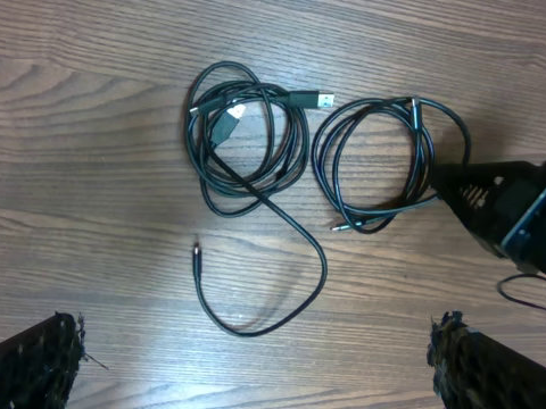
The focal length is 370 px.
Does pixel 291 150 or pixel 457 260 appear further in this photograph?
pixel 457 260

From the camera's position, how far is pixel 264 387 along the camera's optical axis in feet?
1.262

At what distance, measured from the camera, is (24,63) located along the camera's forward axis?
284 millimetres

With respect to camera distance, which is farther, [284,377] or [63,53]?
[284,377]

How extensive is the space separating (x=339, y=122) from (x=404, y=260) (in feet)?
0.522

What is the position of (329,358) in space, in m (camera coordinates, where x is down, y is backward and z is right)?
(0.163, -0.392, 0.059)

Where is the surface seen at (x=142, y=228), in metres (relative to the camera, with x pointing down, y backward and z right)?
(0.022, -0.328, -0.117)

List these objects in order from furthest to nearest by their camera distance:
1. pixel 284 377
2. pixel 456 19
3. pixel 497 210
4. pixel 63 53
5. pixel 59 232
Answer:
pixel 284 377 > pixel 456 19 > pixel 59 232 > pixel 63 53 > pixel 497 210

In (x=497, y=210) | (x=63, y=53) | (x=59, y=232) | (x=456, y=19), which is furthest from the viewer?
(x=456, y=19)

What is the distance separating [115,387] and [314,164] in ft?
0.951

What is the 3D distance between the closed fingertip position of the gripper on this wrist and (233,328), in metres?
0.286

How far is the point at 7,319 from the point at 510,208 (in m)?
0.419

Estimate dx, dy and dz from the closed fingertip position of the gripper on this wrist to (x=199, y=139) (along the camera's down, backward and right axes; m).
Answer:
(-0.091, -0.226, -0.060)

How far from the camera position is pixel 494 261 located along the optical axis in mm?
406

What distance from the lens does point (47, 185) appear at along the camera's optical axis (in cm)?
30.6

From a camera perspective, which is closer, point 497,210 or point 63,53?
point 497,210

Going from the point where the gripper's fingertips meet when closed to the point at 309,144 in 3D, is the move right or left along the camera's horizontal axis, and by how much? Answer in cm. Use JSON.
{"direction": "right", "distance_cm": 3.8}

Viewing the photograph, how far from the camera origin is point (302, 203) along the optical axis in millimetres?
352

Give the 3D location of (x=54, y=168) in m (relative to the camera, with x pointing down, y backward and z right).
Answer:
(-0.030, -0.304, -0.184)

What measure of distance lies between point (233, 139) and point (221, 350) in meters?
0.208

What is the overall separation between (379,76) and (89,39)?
0.250 metres

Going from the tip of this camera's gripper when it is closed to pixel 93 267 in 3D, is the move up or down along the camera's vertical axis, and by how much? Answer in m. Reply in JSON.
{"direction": "down", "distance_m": 0.023}

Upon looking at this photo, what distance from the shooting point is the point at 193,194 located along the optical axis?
0.331 metres

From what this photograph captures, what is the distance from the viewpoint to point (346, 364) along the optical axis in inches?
15.66

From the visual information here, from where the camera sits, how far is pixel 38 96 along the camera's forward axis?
291 millimetres

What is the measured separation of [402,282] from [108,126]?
321 mm

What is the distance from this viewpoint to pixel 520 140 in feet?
1.253
